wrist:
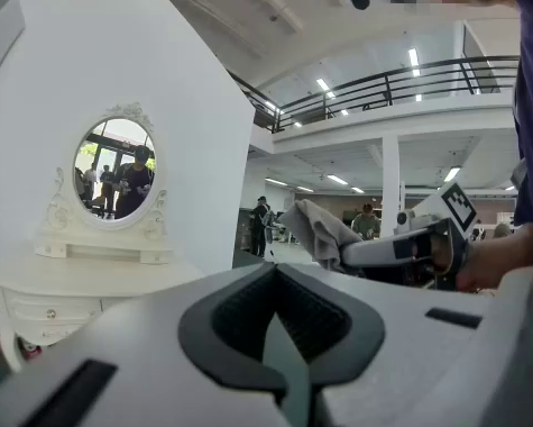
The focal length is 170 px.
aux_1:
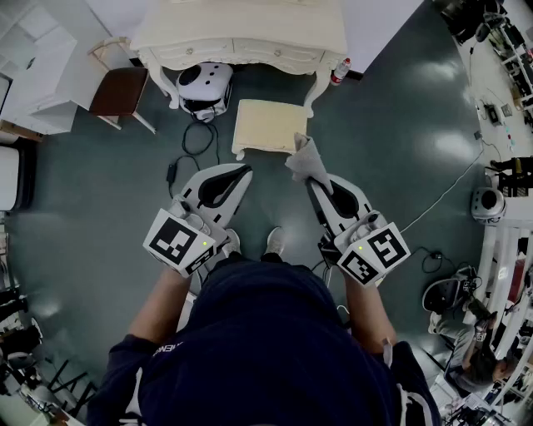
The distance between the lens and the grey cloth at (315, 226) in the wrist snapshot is 16.7 cm.
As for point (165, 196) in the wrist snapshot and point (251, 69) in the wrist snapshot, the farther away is point (251, 69) in the wrist snapshot.
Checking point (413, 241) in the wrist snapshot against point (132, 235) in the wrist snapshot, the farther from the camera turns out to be point (132, 235) in the wrist snapshot.
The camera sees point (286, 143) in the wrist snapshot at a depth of 339.8 cm.
